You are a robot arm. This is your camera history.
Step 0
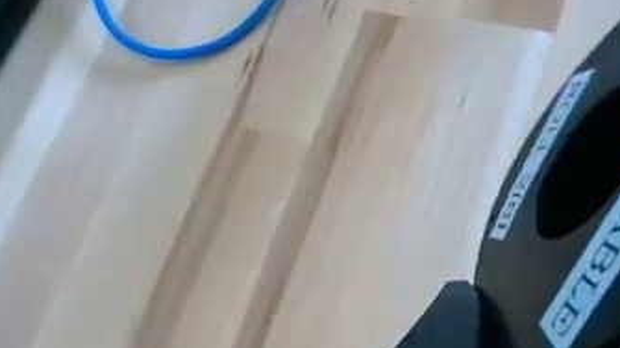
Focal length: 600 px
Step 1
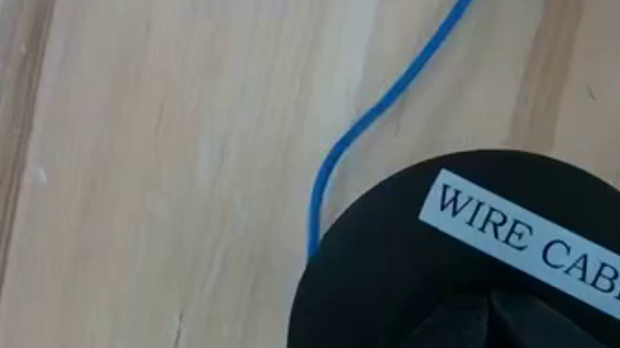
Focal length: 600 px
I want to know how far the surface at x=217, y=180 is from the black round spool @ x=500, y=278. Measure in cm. About 6.9 cm.
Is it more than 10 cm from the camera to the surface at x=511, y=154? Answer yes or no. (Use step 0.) Yes.
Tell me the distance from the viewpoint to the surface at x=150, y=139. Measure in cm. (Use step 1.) About 14.4 cm.
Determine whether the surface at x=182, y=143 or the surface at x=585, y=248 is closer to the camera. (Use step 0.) The surface at x=585, y=248.
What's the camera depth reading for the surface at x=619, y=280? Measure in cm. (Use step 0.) About 6.4 cm.
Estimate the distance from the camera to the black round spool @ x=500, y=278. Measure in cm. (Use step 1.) About 9.8 cm.
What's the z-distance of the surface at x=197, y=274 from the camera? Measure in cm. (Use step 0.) About 25.9 cm.
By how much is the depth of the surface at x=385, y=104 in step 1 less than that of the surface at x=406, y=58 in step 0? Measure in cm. 13.5 cm.
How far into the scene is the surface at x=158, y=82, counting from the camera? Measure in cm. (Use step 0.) About 31.0 cm.
